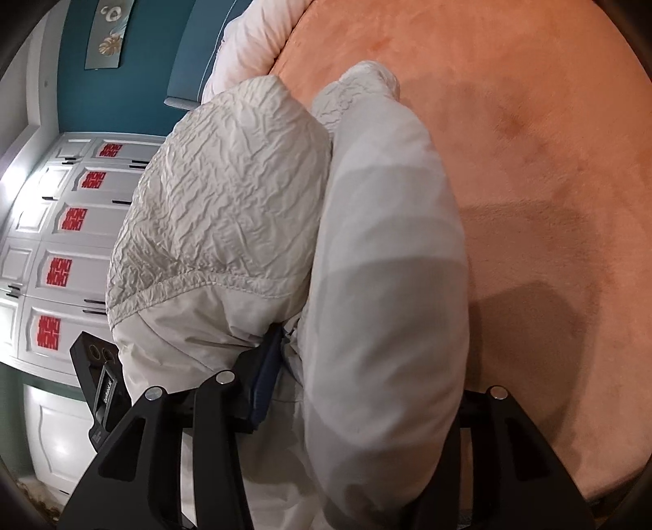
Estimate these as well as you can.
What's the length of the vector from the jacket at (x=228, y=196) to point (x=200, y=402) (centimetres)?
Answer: 7.6 cm
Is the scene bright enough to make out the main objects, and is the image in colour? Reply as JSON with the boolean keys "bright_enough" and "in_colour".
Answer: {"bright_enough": true, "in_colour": true}
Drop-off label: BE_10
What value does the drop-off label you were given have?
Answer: BE_10
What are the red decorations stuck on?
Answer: They are on the fronts of the white cabinets.
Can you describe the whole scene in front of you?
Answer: A pale, puffy padded item with a crinkled section is bunched up on a soft orange surface, with black gripper parts reaching in from the bottom edge. In the background, which appears turned sideways, there are white cabinets with red decorations and dark handles. A teal wall with a small picture on it is also visible.
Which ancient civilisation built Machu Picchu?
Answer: The Inca
